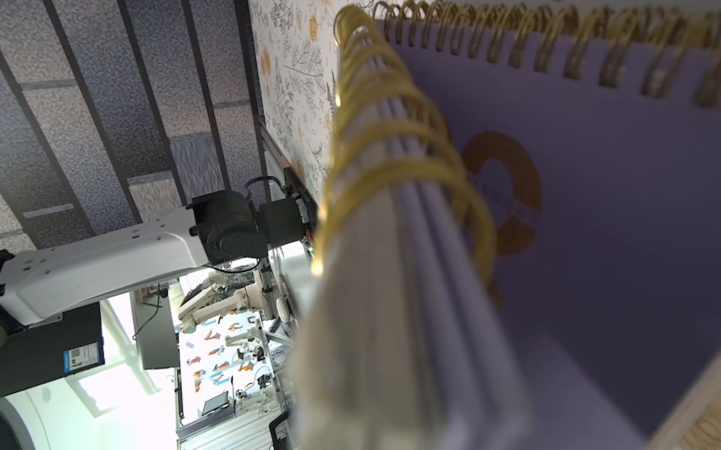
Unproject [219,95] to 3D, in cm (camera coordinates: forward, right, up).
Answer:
(65.6, -27.9, 24.1)

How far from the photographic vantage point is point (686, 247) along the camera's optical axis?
0.206ft

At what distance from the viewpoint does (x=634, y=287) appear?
0.240 ft

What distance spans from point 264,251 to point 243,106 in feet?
1.19

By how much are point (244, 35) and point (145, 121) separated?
23.8cm

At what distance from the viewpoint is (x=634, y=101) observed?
6.4 cm

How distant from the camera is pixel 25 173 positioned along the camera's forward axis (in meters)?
0.58

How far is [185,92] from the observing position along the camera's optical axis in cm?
62.6

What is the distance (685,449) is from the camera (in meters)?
0.11

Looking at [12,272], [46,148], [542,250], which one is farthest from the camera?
[46,148]

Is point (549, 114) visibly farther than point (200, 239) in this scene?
No

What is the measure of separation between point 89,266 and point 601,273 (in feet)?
1.53

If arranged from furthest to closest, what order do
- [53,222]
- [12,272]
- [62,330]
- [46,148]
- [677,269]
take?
[62,330] → [53,222] → [46,148] → [12,272] → [677,269]

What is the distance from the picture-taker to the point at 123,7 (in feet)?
1.72

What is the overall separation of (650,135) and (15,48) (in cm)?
75.2

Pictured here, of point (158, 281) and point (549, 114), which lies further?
point (158, 281)

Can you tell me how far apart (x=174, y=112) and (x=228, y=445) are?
3.38 m

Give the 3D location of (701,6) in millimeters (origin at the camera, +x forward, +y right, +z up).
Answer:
(80, 85, 51)

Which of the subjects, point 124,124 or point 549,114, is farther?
point 124,124

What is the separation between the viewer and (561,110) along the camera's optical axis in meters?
0.08

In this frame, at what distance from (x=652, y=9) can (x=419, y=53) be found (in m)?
0.07

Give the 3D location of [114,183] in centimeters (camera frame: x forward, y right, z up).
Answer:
(65.4, -47.8, 7.7)

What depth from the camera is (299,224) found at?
48.7 centimetres
